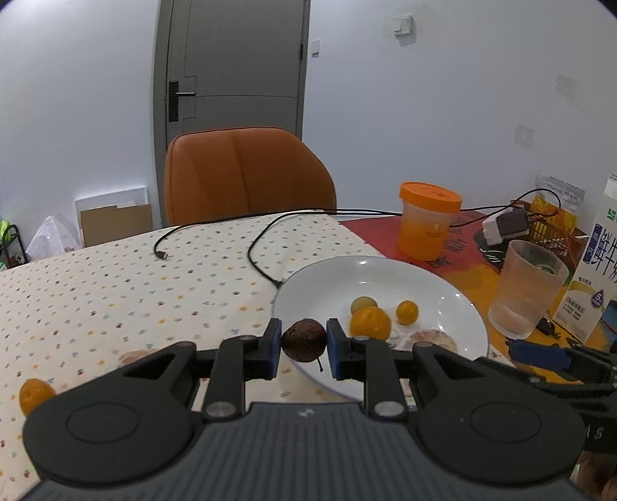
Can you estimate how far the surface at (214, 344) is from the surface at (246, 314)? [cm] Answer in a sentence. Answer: The surface at (214, 344) lies at a distance from the surface at (246, 314) of about 5.4 cm.
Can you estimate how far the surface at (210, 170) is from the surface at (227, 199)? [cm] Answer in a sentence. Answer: The surface at (210, 170) lies at a distance from the surface at (227, 199) of about 7.9 cm.
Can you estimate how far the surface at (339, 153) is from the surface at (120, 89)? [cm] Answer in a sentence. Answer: The surface at (339, 153) lies at a distance from the surface at (120, 89) of about 125.3 cm.
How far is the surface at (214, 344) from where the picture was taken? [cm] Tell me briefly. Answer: The camera depth at the surface at (214, 344) is 25.0 cm.
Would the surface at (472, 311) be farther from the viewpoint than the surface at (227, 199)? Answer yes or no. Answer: no
